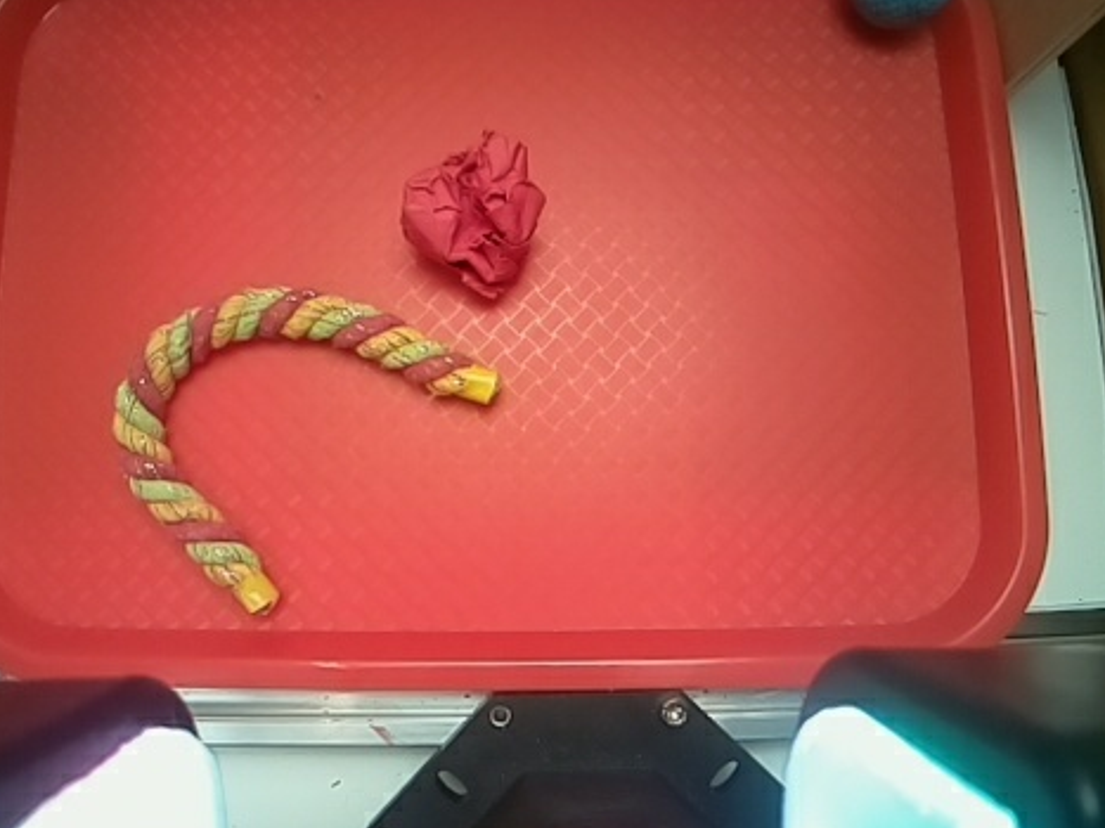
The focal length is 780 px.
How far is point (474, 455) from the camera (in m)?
0.290
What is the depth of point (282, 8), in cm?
31.3
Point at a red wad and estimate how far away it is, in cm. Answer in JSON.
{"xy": [474, 214], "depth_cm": 26.6}
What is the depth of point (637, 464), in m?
0.288
